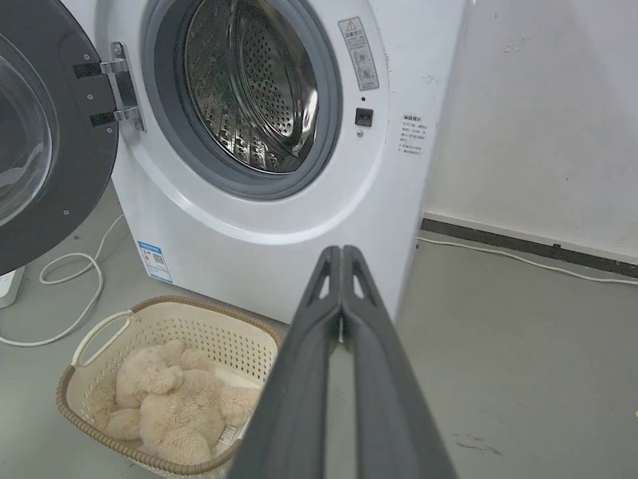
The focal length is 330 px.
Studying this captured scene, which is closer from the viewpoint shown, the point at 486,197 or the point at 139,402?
the point at 139,402

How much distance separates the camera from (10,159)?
433mm

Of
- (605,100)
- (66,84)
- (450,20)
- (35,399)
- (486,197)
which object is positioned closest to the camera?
(450,20)

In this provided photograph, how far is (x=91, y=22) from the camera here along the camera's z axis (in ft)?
1.635

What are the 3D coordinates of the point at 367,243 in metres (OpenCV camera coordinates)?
(0.077, 0.006, 0.511)

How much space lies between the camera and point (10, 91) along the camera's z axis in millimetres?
400

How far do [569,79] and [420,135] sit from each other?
60.6 cm

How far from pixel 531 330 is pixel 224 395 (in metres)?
0.689

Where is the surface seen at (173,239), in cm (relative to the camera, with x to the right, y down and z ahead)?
(-30.7, 0.0, 70.7)

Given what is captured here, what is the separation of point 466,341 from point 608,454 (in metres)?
0.299

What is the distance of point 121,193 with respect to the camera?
0.689 meters

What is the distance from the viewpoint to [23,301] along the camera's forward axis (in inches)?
31.92

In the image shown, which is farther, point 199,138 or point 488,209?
point 488,209

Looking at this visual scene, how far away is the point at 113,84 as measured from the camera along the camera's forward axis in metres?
0.537

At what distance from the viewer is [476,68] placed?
77.5 centimetres

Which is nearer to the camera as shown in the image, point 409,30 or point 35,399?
point 409,30

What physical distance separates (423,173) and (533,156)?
1.996 feet

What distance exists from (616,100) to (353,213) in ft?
2.355

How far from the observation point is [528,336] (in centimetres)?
73.1

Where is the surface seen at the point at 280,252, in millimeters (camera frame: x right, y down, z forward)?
(-68, 23, 600)

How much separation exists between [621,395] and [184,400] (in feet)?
2.683

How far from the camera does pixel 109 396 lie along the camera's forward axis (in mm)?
532

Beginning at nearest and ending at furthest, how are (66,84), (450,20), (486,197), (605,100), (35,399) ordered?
(450,20), (66,84), (35,399), (605,100), (486,197)
